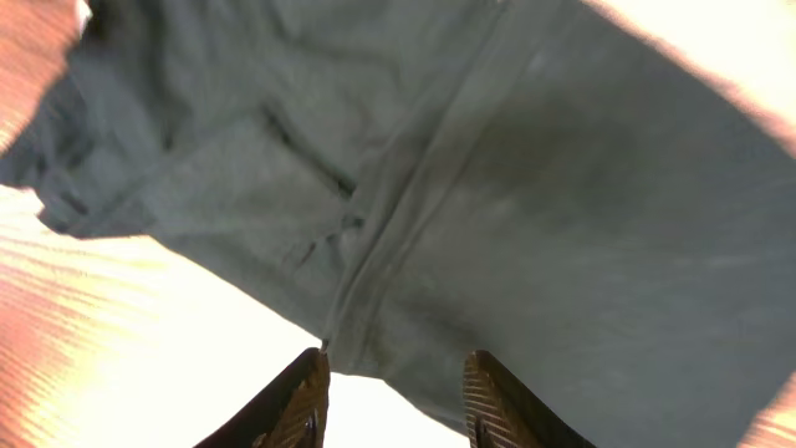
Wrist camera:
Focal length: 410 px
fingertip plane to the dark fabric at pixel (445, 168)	129 millimeters
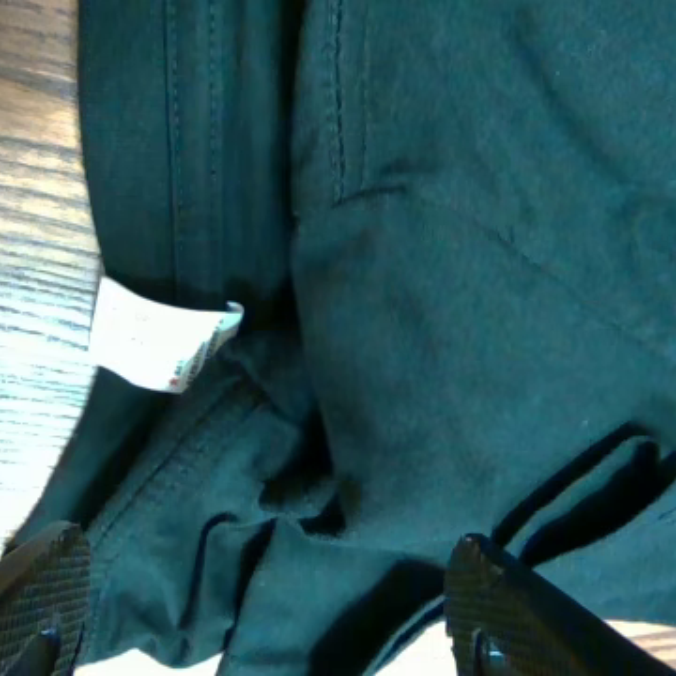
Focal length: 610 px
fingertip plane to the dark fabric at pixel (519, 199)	69 millimeters
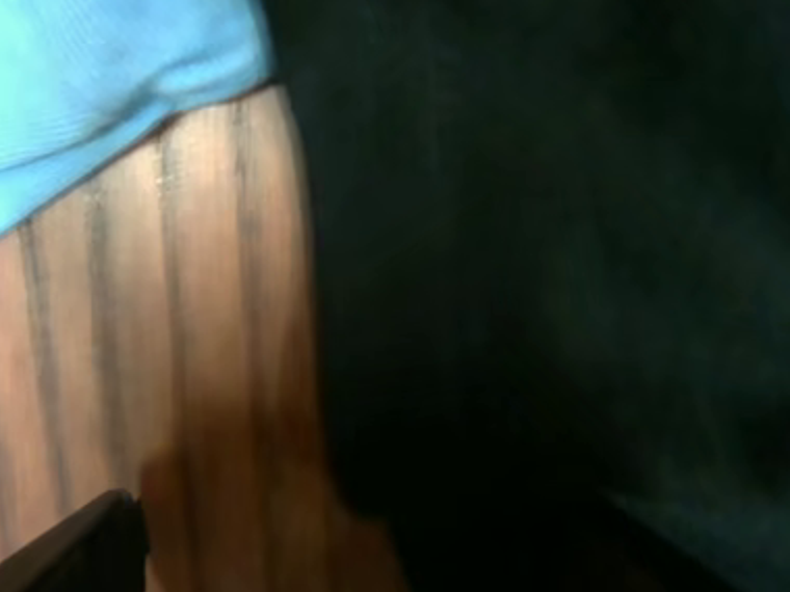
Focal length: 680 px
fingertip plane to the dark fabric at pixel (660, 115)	15 millimeters
